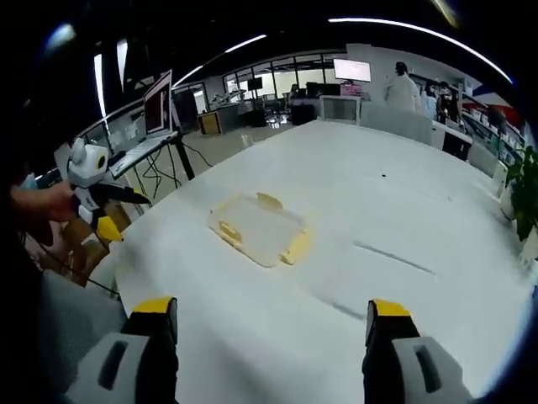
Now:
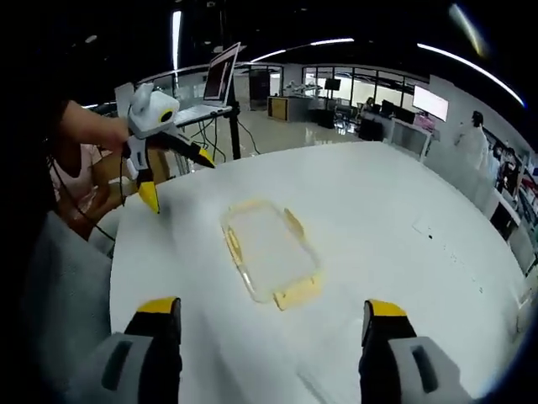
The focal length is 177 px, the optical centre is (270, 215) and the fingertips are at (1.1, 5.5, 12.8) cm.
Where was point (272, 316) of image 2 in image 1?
[285, 272]
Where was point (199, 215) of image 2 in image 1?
[186, 228]
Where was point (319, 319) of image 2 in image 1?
[323, 258]
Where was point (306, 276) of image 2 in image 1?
[298, 232]
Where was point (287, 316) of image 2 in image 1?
[298, 266]
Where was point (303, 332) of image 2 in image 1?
[316, 272]
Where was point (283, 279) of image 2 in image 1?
[282, 243]
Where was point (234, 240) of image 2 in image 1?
[228, 228]
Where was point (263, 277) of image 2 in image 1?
[264, 247]
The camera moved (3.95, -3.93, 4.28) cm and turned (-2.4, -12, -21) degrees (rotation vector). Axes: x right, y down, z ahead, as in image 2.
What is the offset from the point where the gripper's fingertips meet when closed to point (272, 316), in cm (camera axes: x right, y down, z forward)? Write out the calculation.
Same point in image 1: (285, 272)
Lens distortion: too large to triangulate
Estimated depth ≈ 18.4 cm
Right of the camera ≈ 0.3 cm
Down from the camera ≈ 11.8 cm
From the fingertips = (right, down, depth) - fingertips = (0.3, 11.8, 18.4) - (1.1, 5.5, 12.8) = (-0.8, 6.3, 5.6) cm
Between the fingers? no
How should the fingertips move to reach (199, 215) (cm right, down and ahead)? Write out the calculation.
Same point in image 1: (186, 228)
Lens distortion: too large to triangulate
Estimated depth ≈ 31.9 cm
Right of the camera ≈ -13.5 cm
Down from the camera ≈ 0.1 cm
From the fingertips = (right, down, depth) - fingertips = (-13.5, 0.1, 31.9) - (1.1, 5.5, 12.8) = (-14.6, -5.4, 19.1) cm
Between the fingers? no
